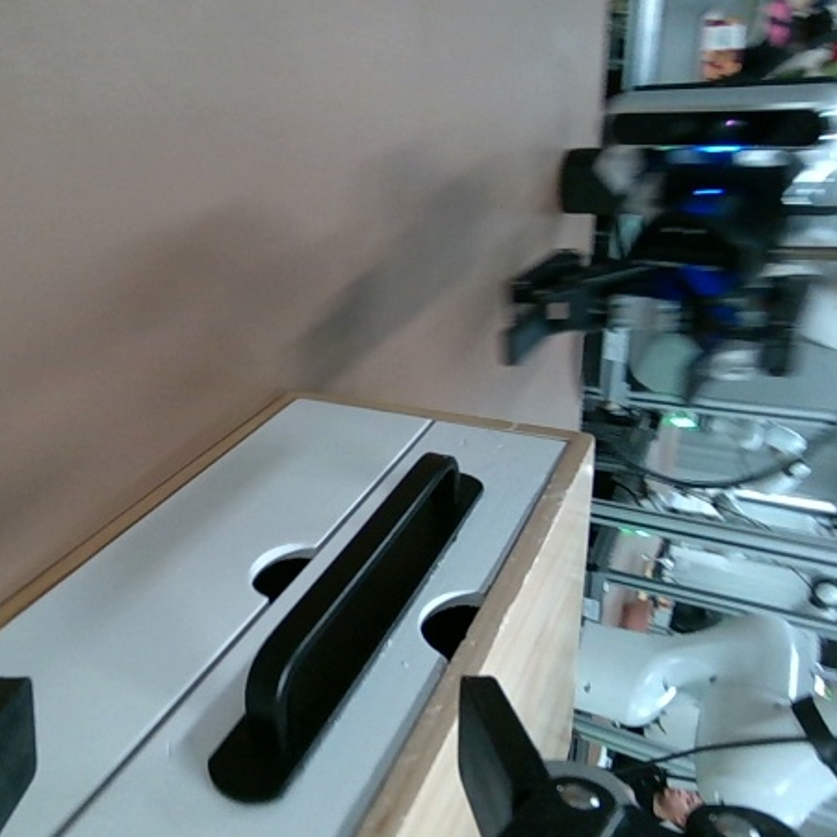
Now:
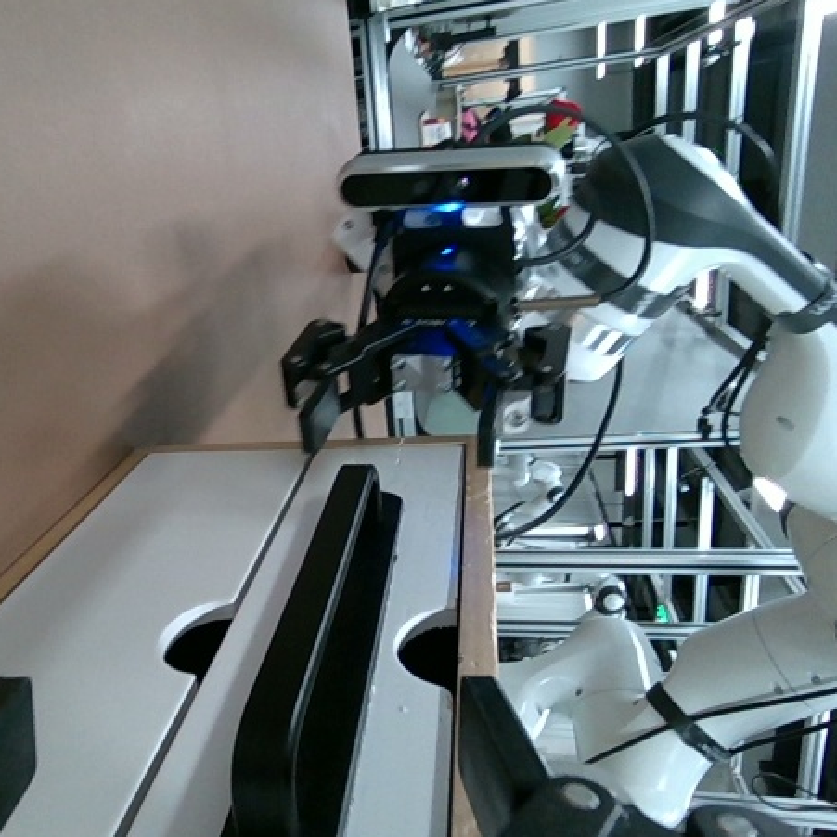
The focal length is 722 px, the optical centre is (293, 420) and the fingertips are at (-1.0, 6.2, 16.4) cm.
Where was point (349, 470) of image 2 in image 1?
[429, 458]
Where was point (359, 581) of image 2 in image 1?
[413, 553]
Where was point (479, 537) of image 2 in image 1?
[534, 535]
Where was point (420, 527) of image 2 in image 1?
[489, 515]
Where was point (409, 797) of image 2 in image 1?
[380, 725]
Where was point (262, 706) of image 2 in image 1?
[282, 637]
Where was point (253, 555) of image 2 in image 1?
[346, 510]
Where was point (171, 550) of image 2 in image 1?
[285, 492]
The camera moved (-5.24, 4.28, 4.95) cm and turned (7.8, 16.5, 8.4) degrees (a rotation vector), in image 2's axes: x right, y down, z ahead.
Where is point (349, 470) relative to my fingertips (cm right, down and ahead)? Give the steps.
Same point in image 1: (429, 458)
Lens distortion: small
Without the rotation = (429, 458) rotated by (-7.8, -16.5, -8.4) degrees = (232, 552)
Disparity in x = 232 - 349 = -117 px
Pixels from centre = 232 - 293 = -61 px
Depth = (focal length · move right - pixels from centre · move ahead) / disparity = (722 · (-5.24) - (-61) · 4.95) / (-117) = (-3783.28 - (-301.95)) / (-117) = -3481.33 / (-117) = 29.8 cm
Right of the camera = (x - centre x) · depth / focal length = (349 - 293) · 29.8 / 722 = 2.3 cm
Down from the camera = (y - centre y) · depth / focal length = (470 - 420) · 29.8 / 722 = 2.1 cm
Offset = (right, down, depth) - fingertips = (2.3, 2.1, 29.8) - (-1.0, 6.2, 16.4) = (3.3, -4.1, 13.4) cm
Would closing now pinch that exact spot? no
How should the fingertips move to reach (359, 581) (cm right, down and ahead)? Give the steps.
Same point in image 1: (413, 553)
Lens distortion: small
Without the rotation = (413, 553) rotated by (-7.8, -16.5, -8.4) degrees = (231, 652)
Disparity in x = 231 - 359 = -128 px
Pixels from centre = 231 - 293 = -62 px
Depth = (focal length · move right - pixels from centre · move ahead) / disparity = (722 · (-5.24) - (-62) · 4.95) / (-128) = (-3783.28 - (-306.9)) / (-128) = -3476.38 / (-128) = 27.2 cm
Right of the camera = (x - centre x) · depth / focal length = (359 - 293) · 27.2 / 722 = 2.5 cm
Down from the camera = (y - centre y) · depth / focal length = (581 - 420) · 27.2 / 722 = 6.1 cm
Offset = (right, down, depth) - fingertips = (2.5, 6.1, 27.2) - (-1.0, 6.2, 16.4) = (3.5, -0.1, 10.8) cm
Would closing now pinch that exact spot? no
